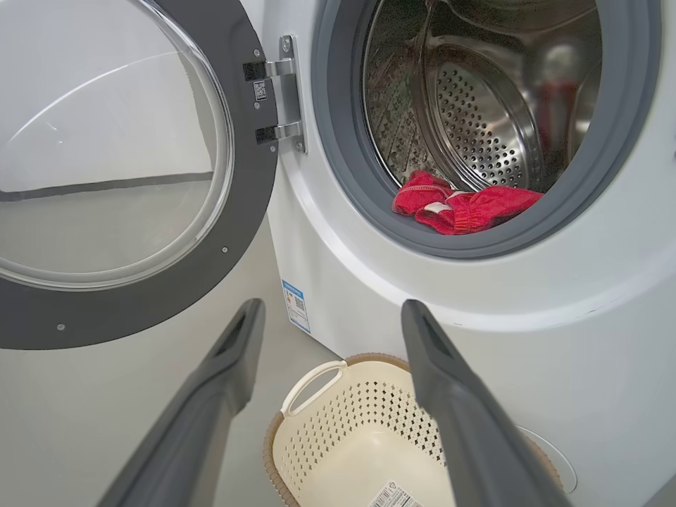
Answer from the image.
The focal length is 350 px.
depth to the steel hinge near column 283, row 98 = 47.3cm.
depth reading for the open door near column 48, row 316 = 35.8cm.
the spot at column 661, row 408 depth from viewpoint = 28.2cm.
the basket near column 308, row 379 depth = 44.0cm.
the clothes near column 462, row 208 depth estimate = 40.9cm.
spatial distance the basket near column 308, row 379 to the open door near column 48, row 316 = 30.9cm.
